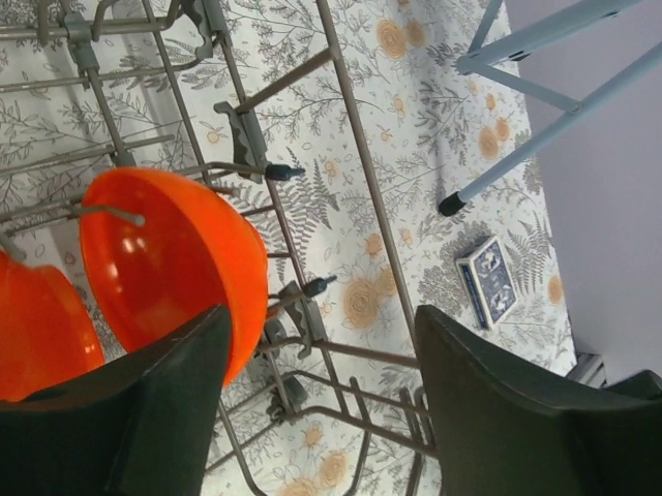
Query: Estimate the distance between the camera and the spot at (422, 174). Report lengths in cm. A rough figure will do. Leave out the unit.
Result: 46
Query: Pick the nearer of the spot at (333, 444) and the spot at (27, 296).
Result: spot at (27, 296)
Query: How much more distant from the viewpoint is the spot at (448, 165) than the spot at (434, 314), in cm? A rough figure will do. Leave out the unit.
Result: 36
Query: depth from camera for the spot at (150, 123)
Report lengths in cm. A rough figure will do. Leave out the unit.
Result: 30
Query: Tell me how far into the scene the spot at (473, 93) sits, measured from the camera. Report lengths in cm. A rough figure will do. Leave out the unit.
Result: 53
